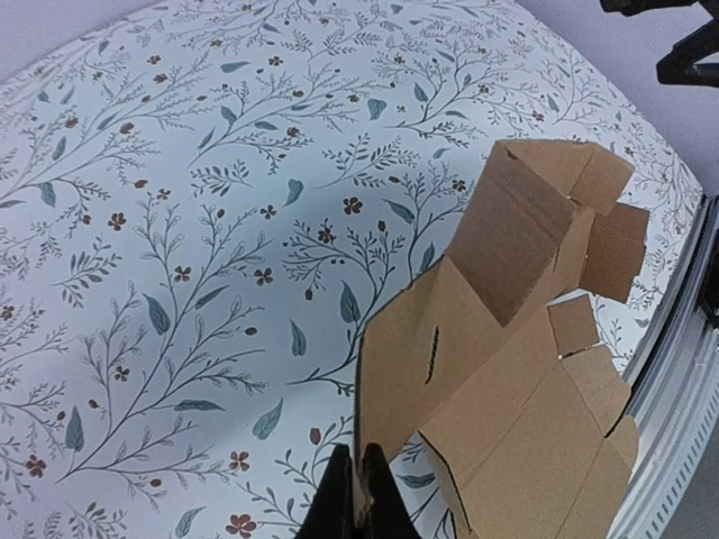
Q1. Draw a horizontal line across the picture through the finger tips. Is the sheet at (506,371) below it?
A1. No.

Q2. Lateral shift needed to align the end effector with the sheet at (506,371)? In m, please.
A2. To line the gripper up with the sheet at (506,371), it needs to move 0.097 m right.

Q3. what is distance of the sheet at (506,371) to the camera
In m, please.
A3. Measured from the camera, the sheet at (506,371) is 0.230 m away.

